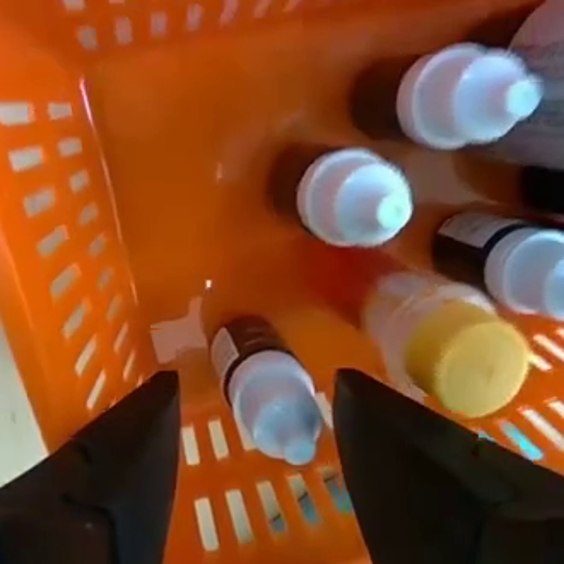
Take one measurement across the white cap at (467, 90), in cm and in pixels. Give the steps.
Real size ≈ 1.7 cm
Edges: (460, 45), (477, 143)
Apparent size = √((477 - 460)² + (143 - 45)²) = 99 px
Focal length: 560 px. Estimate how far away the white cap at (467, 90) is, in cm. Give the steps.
Depth = focal length × real size / apparent size = 560 × 1.7 / 99 = 9.6 cm
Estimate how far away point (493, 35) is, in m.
0.128
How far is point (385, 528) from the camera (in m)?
0.083
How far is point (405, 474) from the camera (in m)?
0.075
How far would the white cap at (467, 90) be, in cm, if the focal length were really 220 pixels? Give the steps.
Depth = focal length × real size / apparent size = 220 × 1.7 / 99 = 3.8 cm
